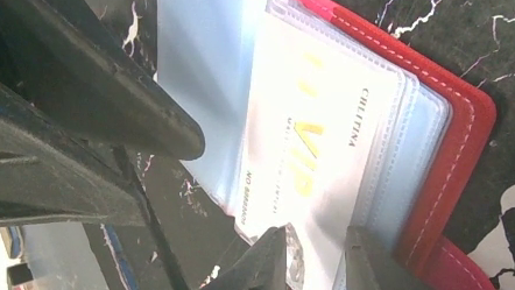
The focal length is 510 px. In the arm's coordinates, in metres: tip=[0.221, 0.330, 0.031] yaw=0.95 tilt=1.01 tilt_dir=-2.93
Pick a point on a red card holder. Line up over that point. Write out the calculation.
Red card holder: at (422, 248)
Going straight down, the gripper lands at: (336, 229)
Offset right in the picture ≈ 0.027 m
Offset up in the picture ≈ 0.001 m
Picture right, in the arm's axes = (cos(yaw), sin(yaw)) = (cos(0.95), sin(0.95)) = (0.582, 0.813)
Picture up, in the arm's axes = (-sin(yaw), cos(yaw)) = (-0.813, 0.582)
Move = offset right × picture right + offset up × picture up = 0.027 × (0.582, 0.813) + 0.001 × (-0.813, 0.582) = (0.015, 0.023) m
Goal = tip + move = (0.221, 0.330) + (0.015, 0.023) = (0.236, 0.353) m
Length of the move = √(0.015² + 0.023²) = 0.027 m
Already lined up (within 0.02 m)? 0.027 ≥ 0.02, so no
